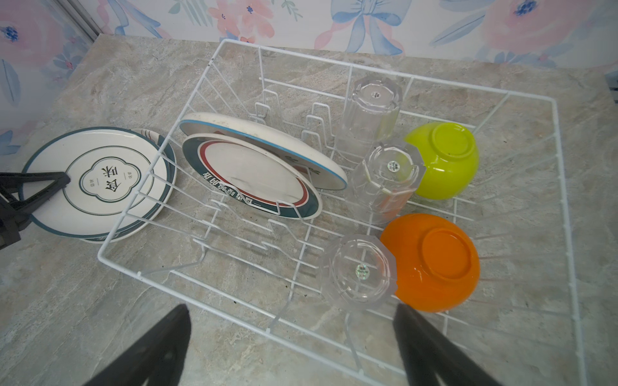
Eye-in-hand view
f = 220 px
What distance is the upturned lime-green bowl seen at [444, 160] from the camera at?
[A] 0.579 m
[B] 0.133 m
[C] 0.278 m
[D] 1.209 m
[C]
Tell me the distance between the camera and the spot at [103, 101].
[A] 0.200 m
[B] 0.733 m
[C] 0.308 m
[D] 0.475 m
[D]
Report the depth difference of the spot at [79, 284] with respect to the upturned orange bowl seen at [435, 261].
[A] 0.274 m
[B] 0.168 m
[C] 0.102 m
[C]
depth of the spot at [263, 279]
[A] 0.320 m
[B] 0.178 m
[A]
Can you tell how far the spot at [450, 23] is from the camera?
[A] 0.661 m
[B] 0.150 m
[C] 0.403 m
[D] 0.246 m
[C]
